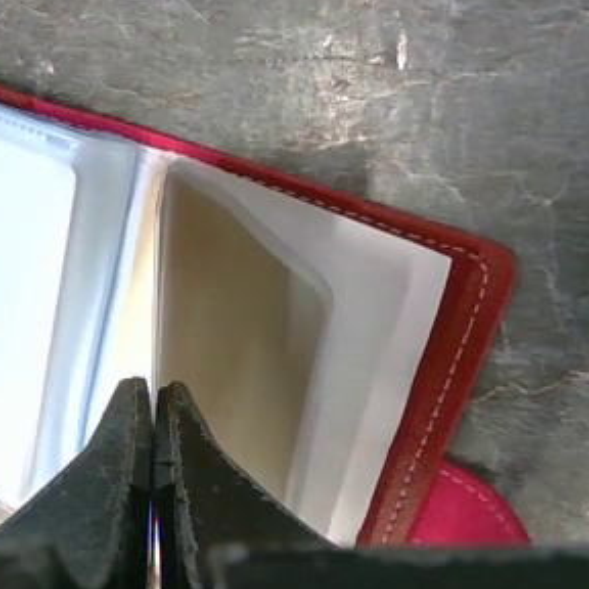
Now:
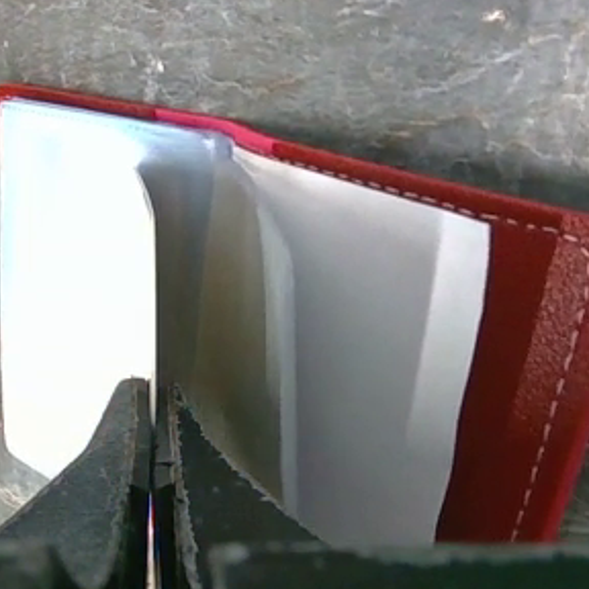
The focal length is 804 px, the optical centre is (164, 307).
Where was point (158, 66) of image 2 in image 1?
[48, 68]
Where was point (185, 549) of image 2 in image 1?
on the gripper
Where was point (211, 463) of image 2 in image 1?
on the gripper
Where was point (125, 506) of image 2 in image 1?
on the gripper
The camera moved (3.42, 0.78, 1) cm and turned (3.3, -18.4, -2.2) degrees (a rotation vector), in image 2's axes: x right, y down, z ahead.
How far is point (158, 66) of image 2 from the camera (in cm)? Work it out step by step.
Match in image 1: (48, 68)
Lens distortion: small
Without the rotation = (48, 68) rotated by (-3.3, 18.4, 2.2) degrees = (317, 117)
Parallax in x = 317 - 158 = 159 px
Pixels from centre = 317 - 164 = 153 px
Depth = (focal length × move right - pixels from centre × move ahead) / parallax = (804 × 3.42 - 153 × 1) / 159 = (2749.68 - 153) / 159 = 2596.68 / 159 = 16.3 cm
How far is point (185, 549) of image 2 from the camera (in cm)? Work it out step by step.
Match in image 1: it moves with the camera, so can't triangulate
Estimated depth ≈ 7.7 cm
